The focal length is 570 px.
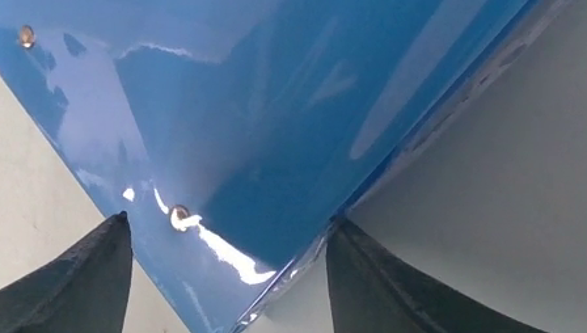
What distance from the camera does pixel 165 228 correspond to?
0.16 meters

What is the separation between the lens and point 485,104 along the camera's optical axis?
0.424ft

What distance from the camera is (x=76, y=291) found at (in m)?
0.09

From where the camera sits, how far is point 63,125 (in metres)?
0.18

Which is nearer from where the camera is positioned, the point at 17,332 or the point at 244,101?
the point at 17,332

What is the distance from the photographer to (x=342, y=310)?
0.425 feet

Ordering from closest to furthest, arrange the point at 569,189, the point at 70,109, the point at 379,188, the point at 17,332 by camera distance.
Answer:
the point at 17,332 < the point at 569,189 < the point at 379,188 < the point at 70,109

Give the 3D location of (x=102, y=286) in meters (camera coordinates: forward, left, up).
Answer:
(0.111, 0.039, -0.024)

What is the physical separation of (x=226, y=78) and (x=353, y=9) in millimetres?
37

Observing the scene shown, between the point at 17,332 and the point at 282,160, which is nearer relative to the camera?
the point at 17,332

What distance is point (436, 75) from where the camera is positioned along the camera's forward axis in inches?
4.68

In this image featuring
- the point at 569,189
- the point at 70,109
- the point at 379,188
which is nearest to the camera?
the point at 569,189

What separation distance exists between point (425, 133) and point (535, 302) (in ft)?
0.15

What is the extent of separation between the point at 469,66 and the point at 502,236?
41mm

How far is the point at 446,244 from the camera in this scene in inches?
5.52

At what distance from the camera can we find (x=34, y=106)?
18.9 centimetres

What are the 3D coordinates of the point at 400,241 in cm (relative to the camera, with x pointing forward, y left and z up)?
(14.7, -2.7, -1.9)

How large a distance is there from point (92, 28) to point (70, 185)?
0.08 metres

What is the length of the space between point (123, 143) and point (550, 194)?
4.49 inches

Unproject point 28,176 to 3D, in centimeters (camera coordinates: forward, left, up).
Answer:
(24.1, 11.8, -0.4)

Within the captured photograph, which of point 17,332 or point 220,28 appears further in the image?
point 220,28

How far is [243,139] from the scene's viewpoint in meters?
0.14

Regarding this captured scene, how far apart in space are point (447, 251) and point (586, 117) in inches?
1.69
